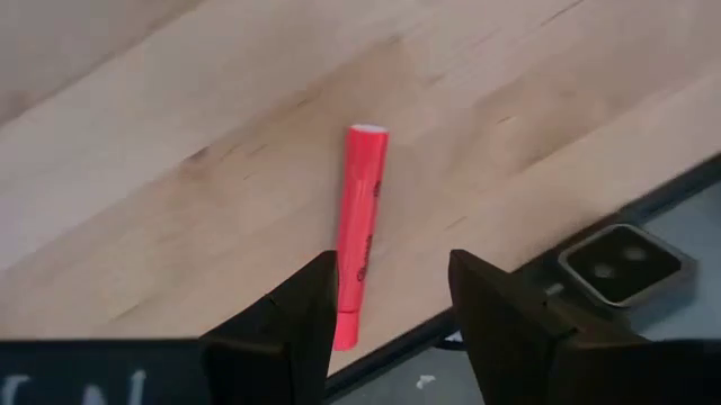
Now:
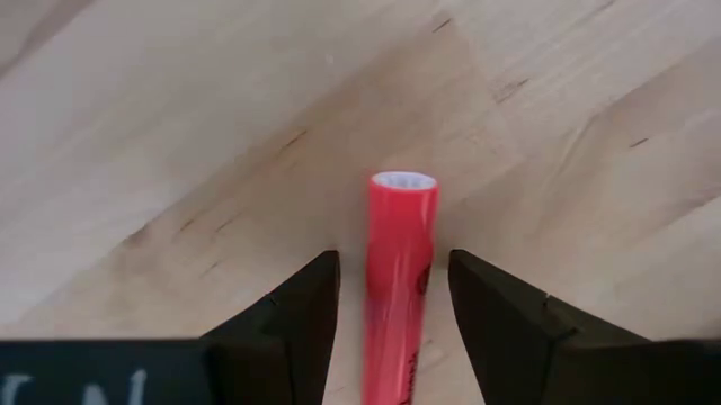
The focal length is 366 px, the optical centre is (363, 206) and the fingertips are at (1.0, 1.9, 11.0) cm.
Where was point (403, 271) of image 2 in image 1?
[365, 183]
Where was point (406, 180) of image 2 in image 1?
[370, 127]
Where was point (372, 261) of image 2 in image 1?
[347, 172]
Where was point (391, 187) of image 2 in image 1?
[361, 130]
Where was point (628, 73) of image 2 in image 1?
[495, 79]
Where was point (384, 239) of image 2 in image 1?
[356, 160]
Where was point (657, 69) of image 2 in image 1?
[511, 78]
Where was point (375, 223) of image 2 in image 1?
[351, 151]
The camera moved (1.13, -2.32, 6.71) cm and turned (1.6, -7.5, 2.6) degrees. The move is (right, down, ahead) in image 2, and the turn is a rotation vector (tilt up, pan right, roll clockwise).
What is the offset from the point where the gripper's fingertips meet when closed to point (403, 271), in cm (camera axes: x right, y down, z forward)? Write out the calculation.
Match in image 1: (365, 183)
Lens distortion: small
Corrected for the turn = (365, 183) rotated by (-1.6, 7.5, -2.6) degrees = (412, 192)
Shift in y = 192 - 271 = -79 px
Pixels from centre = 192 - 206 = -14 px
Depth = (focal length × move down - pixels from centre × move ahead) / shift = (366 × (-2.32) - (-14) × 6.71) / (-79) = (-849.12 - (-93.94)) / (-79) = -755.18 / (-79) = 9.6 cm
Right of the camera = (x - centre x) × depth / focal length = (403 - 363) × 9.6 / 366 = 1.0 cm
Down from the camera = (y - centre y) × depth / focal length = (271 - 206) × 9.6 / 366 = 1.7 cm
From the fingertips = (right, down, depth) - fingertips = (1.0, 1.7, 9.6) - (1.0, 1.9, 11.0) = (0.0, -0.2, -1.4) cm
If I closed now, would that point be between the fingertips? yes
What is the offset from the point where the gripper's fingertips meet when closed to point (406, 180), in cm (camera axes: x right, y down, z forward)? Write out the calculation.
Match in image 1: (370, 127)
Lens distortion: small
Corrected for the turn = (370, 127) rotated by (-1.6, 7.5, -2.6) degrees = (415, 136)
Shift in y = 136 - 180 = -44 px
Pixels from centre = 136 - 206 = -70 px
Depth = (focal length × move down - pixels from centre × move ahead) / shift = (366 × (-2.32) - (-70) × 6.71) / (-44) = (-849.12 - (-469.7)) / (-44) = -379.42 / (-44) = 8.6 cm
Right of the camera = (x - centre x) × depth / focal length = (406 - 363) × 8.6 / 366 = 1.0 cm
Down from the camera = (y - centre y) × depth / focal length = (180 - 206) × 8.6 / 366 = -0.6 cm
From the fingertips = (right, down, depth) - fingertips = (1.0, -0.6, 8.6) - (1.0, 1.9, 11.0) = (0.0, -2.5, -2.4) cm
If I closed now, would that point be between the fingertips? no
